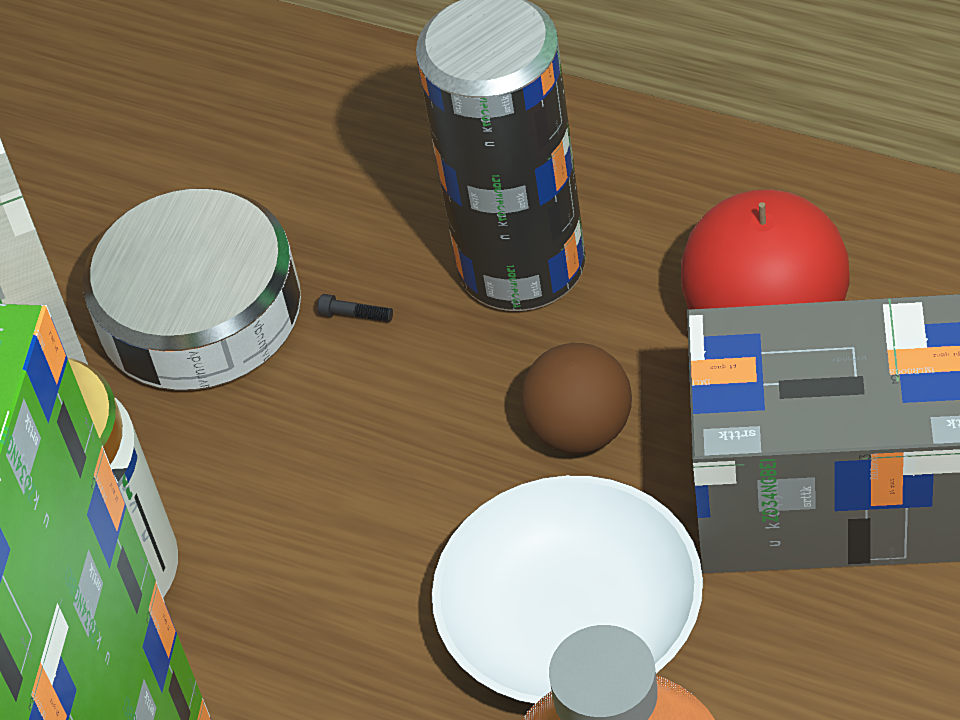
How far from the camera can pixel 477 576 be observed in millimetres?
947

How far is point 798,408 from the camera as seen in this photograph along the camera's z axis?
897 mm

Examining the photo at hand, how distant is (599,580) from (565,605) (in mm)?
16

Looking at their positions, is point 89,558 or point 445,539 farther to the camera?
point 445,539

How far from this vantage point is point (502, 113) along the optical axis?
0.939 meters

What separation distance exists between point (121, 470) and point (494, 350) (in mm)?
184

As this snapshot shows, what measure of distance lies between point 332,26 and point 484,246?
0.636 feet

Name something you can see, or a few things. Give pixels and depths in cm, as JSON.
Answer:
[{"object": "bowl", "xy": [562, 578], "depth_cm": 94.9}, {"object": "bolt", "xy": [352, 309], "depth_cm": 103.7}]

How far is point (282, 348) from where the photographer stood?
1.038 metres

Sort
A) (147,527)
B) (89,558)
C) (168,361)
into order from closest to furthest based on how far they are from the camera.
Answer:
(89,558)
(147,527)
(168,361)

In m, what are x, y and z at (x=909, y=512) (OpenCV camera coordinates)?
(0.154, 0.055, 0.913)

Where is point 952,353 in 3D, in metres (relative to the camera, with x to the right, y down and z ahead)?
(0.168, -0.002, 0.904)

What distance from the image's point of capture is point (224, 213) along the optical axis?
103.9 cm

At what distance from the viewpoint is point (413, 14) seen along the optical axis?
7.454 feet

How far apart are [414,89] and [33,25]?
188 mm

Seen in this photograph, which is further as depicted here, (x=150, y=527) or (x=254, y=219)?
(x=254, y=219)

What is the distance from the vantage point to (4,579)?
64.8cm

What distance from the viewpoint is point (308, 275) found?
106.0cm
